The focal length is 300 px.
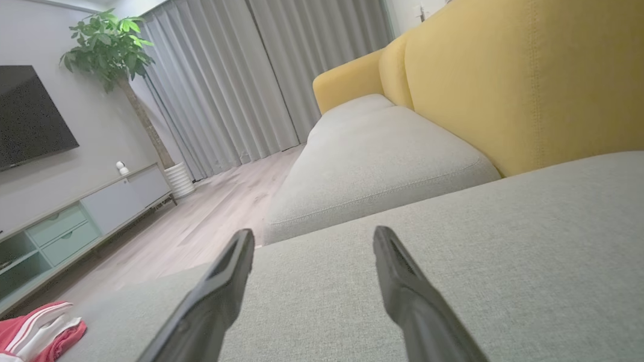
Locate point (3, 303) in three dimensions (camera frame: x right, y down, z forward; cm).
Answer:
(-180.1, 68.1, 146.8)

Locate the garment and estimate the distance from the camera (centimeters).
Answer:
(2, 357), 32.6 centimeters

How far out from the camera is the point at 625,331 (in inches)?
7.08

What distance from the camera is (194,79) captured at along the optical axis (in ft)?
12.487

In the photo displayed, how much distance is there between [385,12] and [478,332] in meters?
3.830

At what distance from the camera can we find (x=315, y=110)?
3821mm

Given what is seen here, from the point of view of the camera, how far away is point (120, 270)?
5.875 ft

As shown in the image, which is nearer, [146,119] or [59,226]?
[59,226]

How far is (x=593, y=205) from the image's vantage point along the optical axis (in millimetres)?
310

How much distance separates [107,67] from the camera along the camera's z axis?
297.6 centimetres

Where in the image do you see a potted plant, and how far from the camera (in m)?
(108,45), 2.868 m

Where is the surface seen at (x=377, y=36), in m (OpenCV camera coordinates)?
(0.614, -1.615, 3.535)

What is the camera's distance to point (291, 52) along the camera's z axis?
3.648 m

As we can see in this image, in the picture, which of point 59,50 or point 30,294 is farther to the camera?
point 59,50

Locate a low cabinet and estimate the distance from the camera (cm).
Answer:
[32, 238], 169.4 cm

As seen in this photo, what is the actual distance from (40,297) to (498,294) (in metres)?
2.703

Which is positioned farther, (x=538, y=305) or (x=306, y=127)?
(x=306, y=127)

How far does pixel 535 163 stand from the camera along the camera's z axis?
56.3 centimetres

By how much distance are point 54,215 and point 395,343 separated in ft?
8.159

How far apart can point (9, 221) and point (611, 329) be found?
2904 mm
